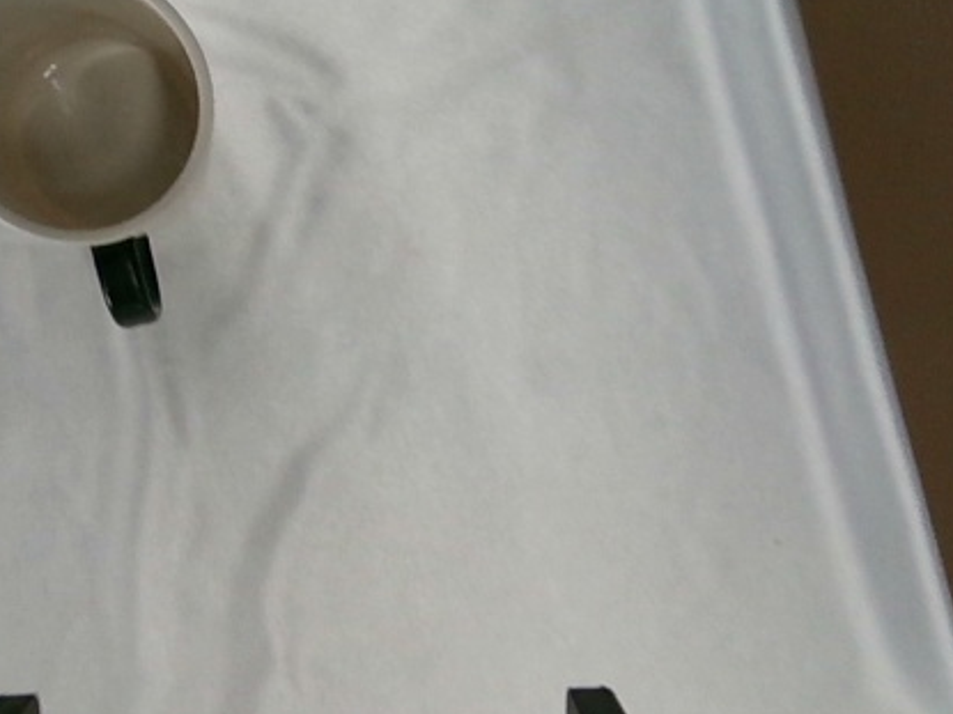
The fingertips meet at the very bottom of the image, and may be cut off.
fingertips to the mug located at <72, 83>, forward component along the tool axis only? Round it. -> 0.23 metres
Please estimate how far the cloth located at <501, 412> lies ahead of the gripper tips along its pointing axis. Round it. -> 0.26 metres
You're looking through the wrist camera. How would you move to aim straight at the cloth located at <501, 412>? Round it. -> right: 0.08 metres and up: 0.01 metres
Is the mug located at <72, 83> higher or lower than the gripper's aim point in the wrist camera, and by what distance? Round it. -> up: 0.16 metres
